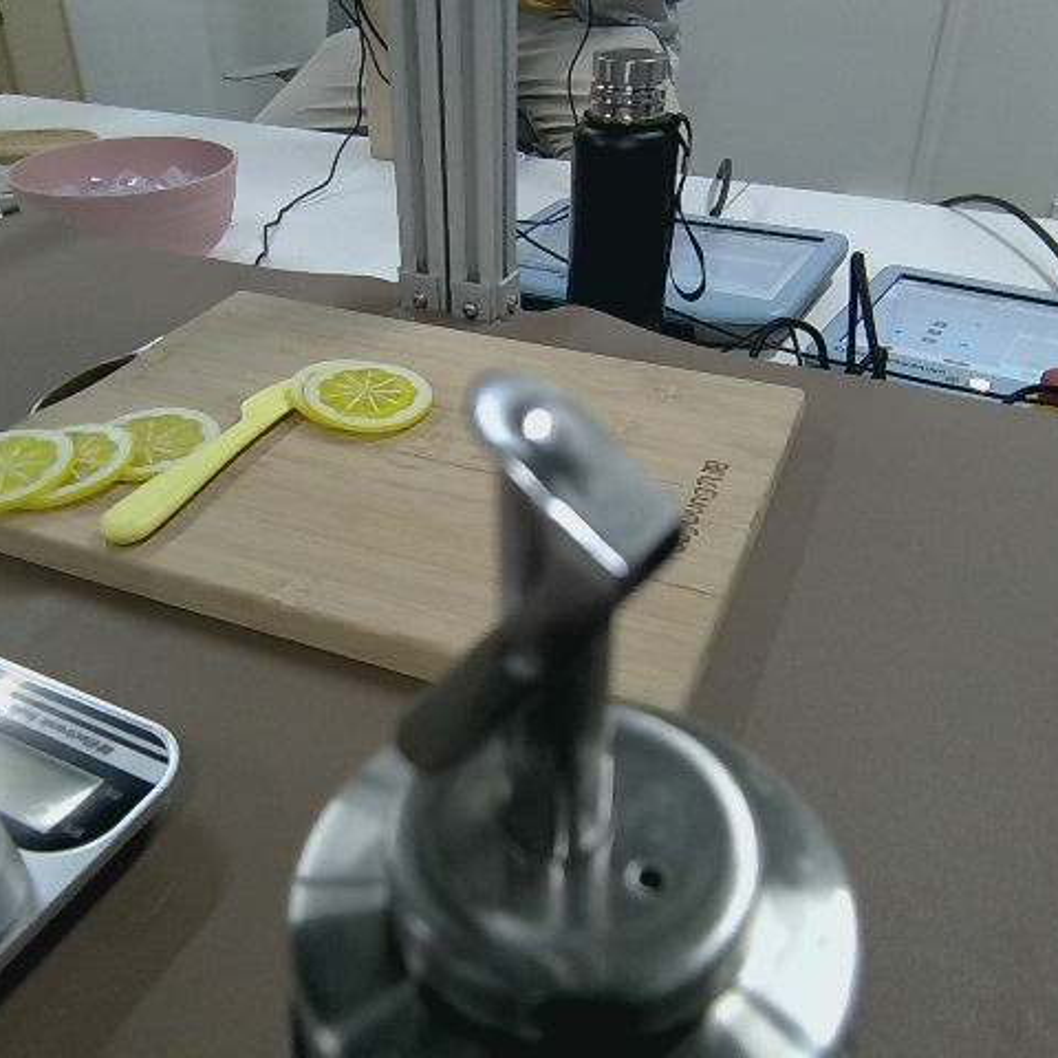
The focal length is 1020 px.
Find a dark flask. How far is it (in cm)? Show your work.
Pixel: (624, 137)
Edge pixels: (572, 185), (676, 191)
Apparent span = √((676 - 572)² + (191 - 185)²) = 104 px
Physical span ≈ 6.9 cm
Distance = focal length · physical span / apparent span = 1020 · 6.9 / 104 = 67.7 cm
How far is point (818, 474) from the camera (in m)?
0.462
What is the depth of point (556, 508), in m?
0.071
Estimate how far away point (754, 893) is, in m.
0.092
